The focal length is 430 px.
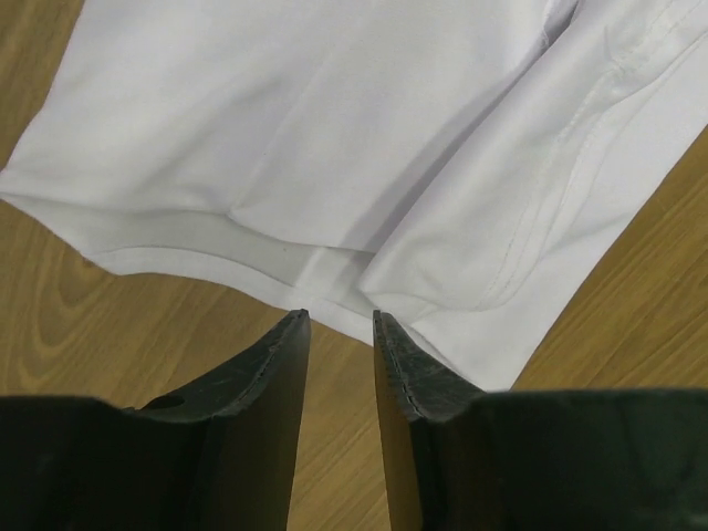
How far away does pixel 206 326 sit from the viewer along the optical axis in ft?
0.707

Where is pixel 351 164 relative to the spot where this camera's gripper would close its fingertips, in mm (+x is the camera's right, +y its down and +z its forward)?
(3, -63, 40)

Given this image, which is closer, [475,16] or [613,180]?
[475,16]

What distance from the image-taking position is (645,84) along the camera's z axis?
189 millimetres

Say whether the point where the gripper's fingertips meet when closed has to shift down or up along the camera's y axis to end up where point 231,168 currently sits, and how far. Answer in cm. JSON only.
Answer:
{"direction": "up", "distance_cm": 6.0}

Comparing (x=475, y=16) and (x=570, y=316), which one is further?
(x=570, y=316)

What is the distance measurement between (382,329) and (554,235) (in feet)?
0.448

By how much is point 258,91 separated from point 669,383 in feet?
0.986

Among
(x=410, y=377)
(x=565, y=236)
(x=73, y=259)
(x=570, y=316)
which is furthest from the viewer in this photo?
(x=570, y=316)

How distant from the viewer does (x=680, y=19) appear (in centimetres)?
17.7

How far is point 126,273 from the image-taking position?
195 mm

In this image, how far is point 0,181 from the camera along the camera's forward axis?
154 mm

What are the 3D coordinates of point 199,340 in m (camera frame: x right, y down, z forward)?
(-0.080, 0.035, 0.219)

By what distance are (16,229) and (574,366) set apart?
11.72 inches

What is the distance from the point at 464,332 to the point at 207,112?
0.166 metres

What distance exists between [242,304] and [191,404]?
0.144m

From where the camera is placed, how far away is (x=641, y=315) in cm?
24.9

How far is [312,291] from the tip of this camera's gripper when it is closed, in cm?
6.7

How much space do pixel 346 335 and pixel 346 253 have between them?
0.047 metres

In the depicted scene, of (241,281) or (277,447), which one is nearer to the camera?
(277,447)

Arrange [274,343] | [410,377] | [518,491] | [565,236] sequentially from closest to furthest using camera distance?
[518,491], [410,377], [274,343], [565,236]

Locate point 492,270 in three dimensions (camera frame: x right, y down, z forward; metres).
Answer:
(0.066, -0.001, 0.209)

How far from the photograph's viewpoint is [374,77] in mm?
175

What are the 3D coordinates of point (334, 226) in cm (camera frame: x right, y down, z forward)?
(-1.0, -2.1, 20.0)

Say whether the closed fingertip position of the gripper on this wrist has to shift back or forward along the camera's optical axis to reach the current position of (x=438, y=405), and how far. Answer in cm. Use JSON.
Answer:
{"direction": "back", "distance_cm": 7.9}

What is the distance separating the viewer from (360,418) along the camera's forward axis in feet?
0.839

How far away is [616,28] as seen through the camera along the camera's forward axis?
0.572 ft
